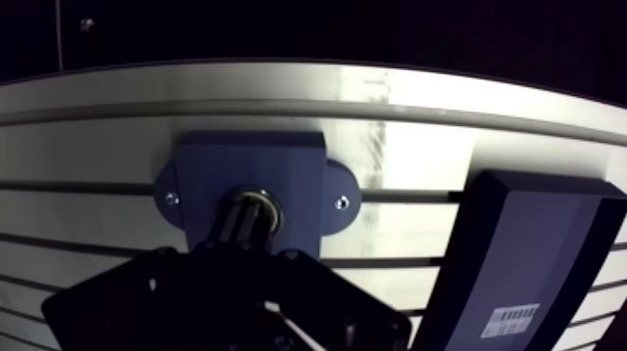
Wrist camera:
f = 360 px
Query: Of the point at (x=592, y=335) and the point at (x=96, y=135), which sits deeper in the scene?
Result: point at (x=592, y=335)
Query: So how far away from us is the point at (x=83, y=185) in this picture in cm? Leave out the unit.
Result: 20.6
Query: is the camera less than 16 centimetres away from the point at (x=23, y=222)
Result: No
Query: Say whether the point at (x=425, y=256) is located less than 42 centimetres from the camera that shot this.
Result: Yes
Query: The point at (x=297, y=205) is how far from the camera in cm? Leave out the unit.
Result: 18.0
